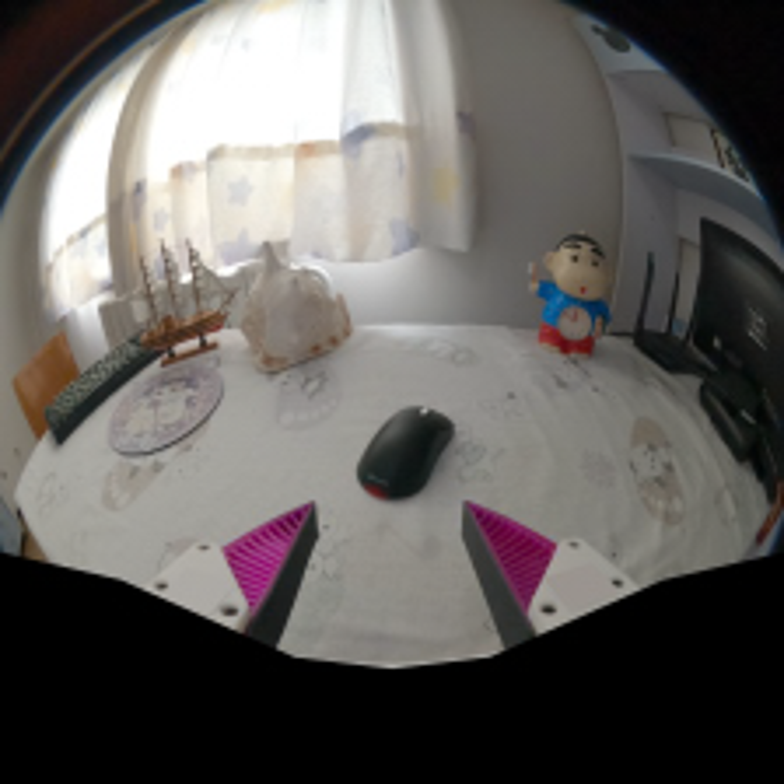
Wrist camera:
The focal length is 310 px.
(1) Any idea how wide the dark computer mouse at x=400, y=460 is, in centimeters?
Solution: 6
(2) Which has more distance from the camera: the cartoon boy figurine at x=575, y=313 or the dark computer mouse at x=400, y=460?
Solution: cartoon boy figurine
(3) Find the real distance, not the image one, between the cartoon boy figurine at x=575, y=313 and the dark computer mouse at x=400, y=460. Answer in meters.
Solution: 0.41
